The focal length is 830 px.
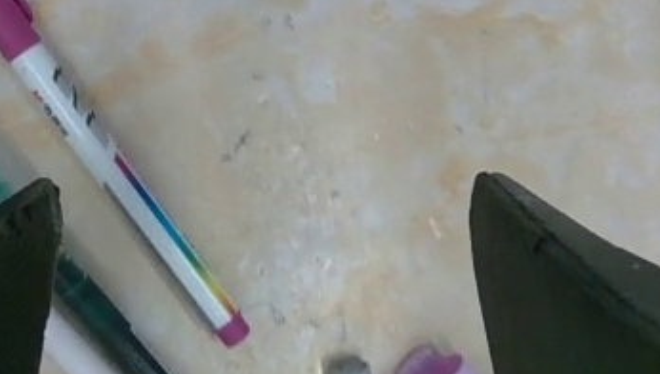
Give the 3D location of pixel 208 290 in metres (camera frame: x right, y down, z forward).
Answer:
(-0.034, 0.028, 0.233)

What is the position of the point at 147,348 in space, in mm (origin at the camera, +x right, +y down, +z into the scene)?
(-52, 45, 237)

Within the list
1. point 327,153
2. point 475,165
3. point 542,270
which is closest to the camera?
point 542,270

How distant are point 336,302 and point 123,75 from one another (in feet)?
0.31

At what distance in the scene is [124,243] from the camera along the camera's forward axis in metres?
0.23

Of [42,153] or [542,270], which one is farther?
[42,153]

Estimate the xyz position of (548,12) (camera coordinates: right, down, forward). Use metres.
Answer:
(0.074, -0.060, 0.283)

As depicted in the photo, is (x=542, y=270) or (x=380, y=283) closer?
(x=542, y=270)

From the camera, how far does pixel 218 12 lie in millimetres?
239

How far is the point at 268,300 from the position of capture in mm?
250

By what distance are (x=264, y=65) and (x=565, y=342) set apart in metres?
0.16

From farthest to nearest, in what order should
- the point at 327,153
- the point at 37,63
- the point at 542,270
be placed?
1. the point at 327,153
2. the point at 37,63
3. the point at 542,270

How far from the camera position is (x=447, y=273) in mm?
272

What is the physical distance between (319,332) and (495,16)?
11.8 cm

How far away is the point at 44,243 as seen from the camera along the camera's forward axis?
133 mm

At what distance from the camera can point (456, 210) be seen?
0.894 ft

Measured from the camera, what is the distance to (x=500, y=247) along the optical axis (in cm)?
13.2

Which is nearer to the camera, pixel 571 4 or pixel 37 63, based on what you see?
pixel 37 63

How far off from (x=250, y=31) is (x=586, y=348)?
0.544ft

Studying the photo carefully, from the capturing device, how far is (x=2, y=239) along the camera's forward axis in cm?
11.1

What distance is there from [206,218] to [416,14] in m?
0.09

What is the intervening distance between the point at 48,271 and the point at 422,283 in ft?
0.50

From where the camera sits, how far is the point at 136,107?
0.760ft
